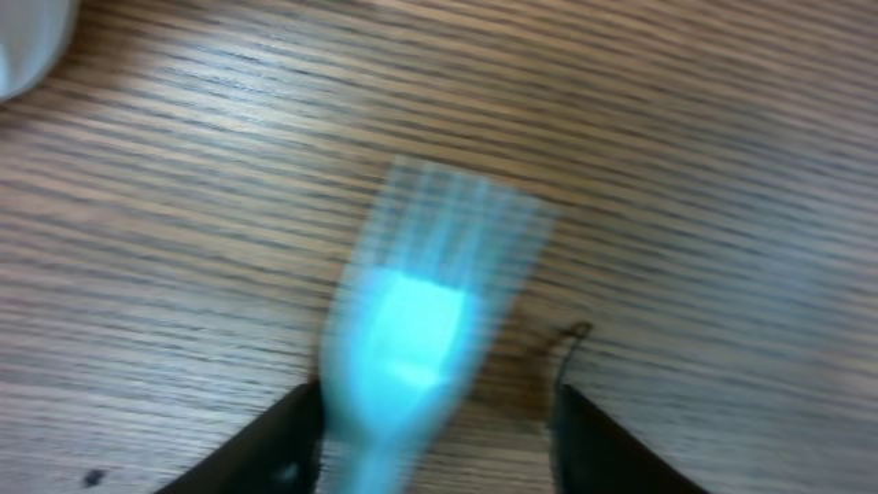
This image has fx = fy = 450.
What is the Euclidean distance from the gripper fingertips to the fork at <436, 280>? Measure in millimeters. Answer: 27mm
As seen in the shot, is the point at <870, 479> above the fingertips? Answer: no
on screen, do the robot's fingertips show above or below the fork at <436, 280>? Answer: below
